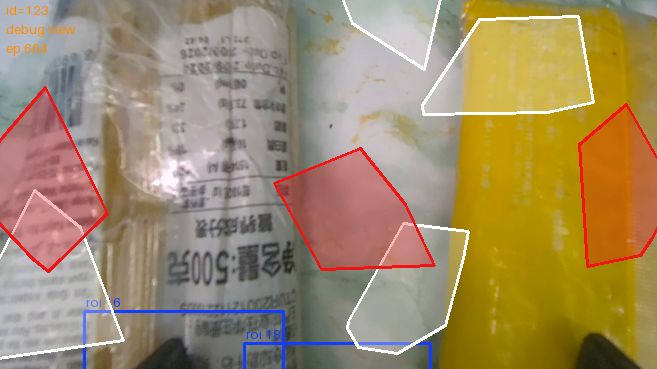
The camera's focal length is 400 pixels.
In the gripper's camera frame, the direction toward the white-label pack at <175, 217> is up.
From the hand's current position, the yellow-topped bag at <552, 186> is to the right.
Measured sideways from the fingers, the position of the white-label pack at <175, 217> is 4.9 cm left.
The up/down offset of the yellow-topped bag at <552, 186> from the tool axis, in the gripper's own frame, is 2.6 cm up.
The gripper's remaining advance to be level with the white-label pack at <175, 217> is 1.6 cm.
